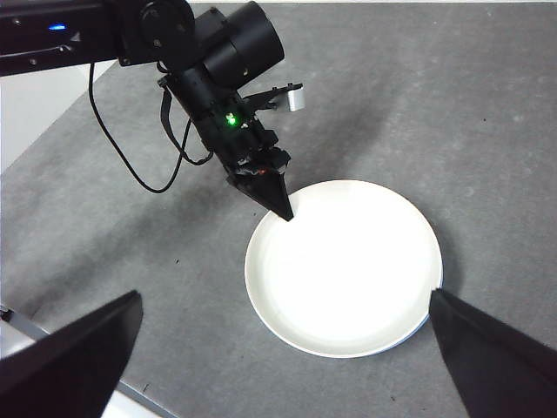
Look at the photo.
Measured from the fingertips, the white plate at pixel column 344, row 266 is 341 mm away.
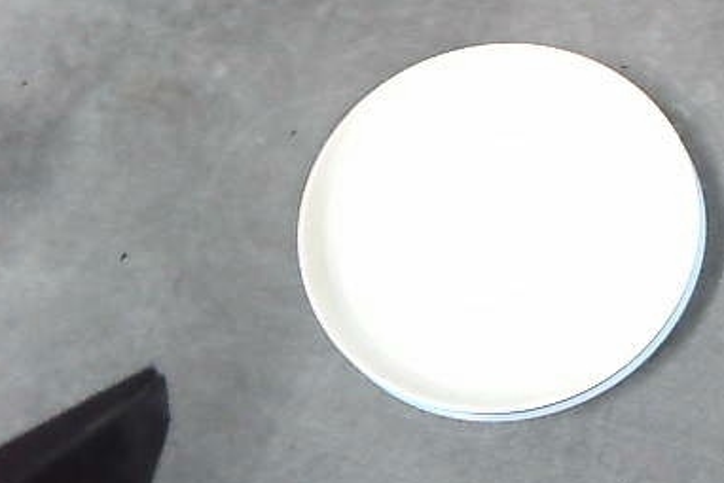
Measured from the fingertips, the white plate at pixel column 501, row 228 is 331 mm away.
